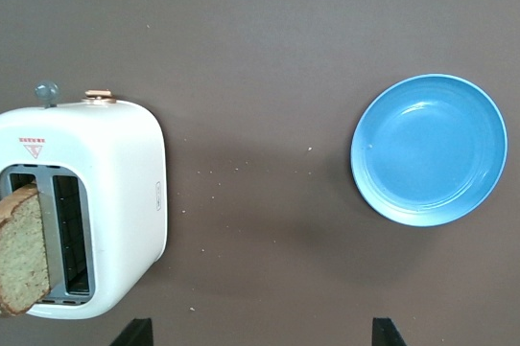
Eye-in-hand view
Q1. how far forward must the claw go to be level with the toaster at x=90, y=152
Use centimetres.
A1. 18.9 cm

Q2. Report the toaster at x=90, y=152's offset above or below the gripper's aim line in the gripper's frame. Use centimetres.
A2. up by 7.6 cm

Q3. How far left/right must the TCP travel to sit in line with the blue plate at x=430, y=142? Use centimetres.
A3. right by 19.9 cm

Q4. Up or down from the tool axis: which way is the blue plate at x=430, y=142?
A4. up

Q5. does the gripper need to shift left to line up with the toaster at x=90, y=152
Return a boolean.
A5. true

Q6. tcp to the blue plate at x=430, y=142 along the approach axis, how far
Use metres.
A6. 0.335 m

